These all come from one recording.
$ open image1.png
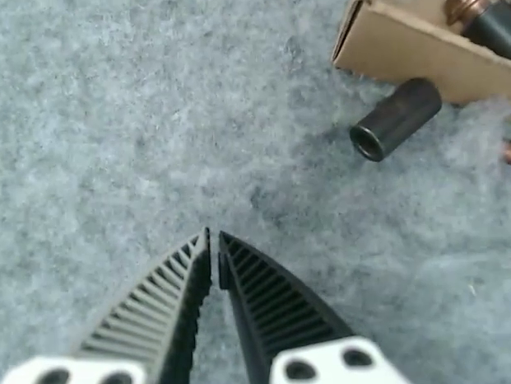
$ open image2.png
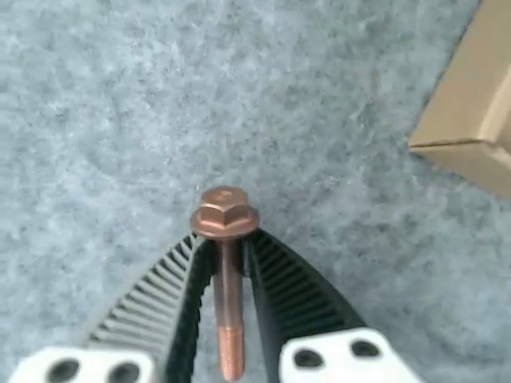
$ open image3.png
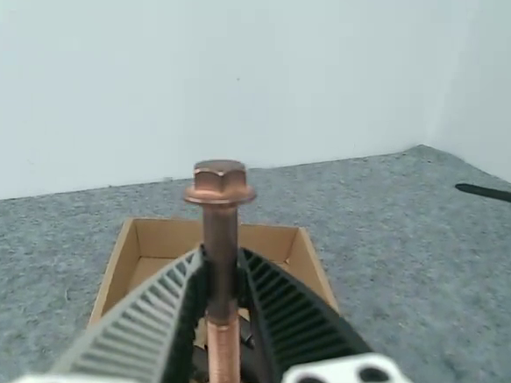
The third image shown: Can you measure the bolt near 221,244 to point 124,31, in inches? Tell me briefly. The distance is about 16.9in.
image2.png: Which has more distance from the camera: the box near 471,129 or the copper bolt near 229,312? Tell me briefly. My answer is the copper bolt.
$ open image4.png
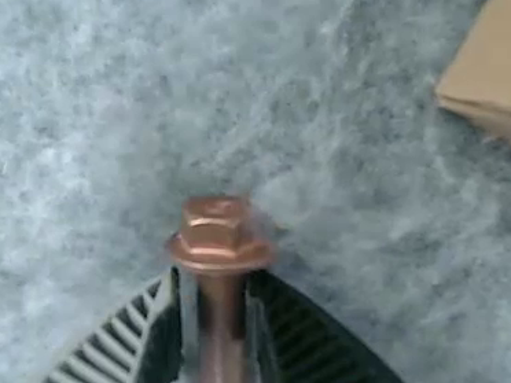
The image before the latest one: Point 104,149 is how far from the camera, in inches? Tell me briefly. Close to 21.2in.
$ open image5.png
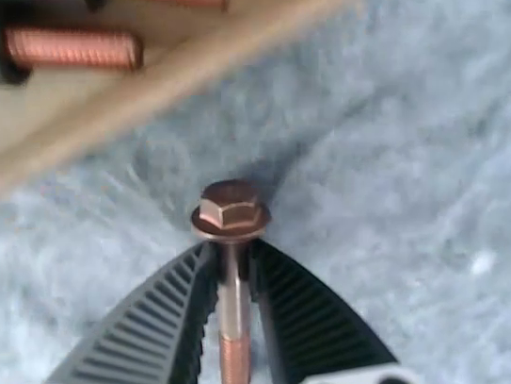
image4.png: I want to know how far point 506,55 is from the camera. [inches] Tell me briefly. Roughly 3.8in from the viewpoint.
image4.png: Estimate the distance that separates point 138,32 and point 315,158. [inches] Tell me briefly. Around 1.5in.
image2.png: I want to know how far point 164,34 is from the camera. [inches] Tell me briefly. Depth: 5.0in.
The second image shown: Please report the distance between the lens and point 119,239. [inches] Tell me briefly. That's 5.2in.
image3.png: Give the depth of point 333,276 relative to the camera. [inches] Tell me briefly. 16.8in.
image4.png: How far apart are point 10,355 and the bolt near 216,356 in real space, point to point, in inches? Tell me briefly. approx 1.7in
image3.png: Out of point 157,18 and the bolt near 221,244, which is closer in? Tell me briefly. Pretty sure it's the bolt near 221,244.
